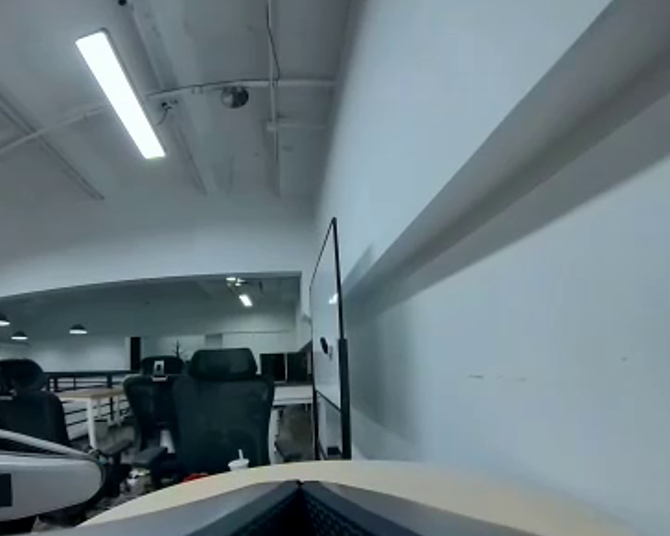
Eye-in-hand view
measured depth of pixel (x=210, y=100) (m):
2.23
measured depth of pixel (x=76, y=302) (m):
4.16
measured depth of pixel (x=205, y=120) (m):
2.35
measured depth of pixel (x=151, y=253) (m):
2.96
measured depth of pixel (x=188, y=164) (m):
2.91
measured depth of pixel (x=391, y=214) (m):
1.11
